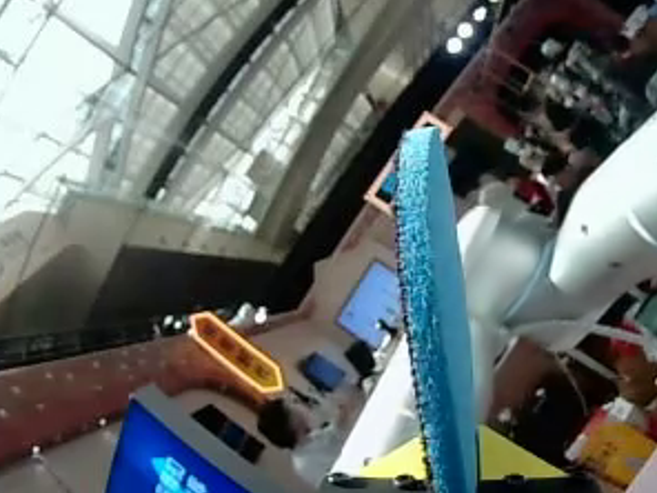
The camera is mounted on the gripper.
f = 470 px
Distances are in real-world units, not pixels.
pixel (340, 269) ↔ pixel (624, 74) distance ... 5.19 metres
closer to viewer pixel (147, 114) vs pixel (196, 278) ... pixel (147, 114)
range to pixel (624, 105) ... 3.80 metres
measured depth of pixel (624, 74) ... 3.20 metres
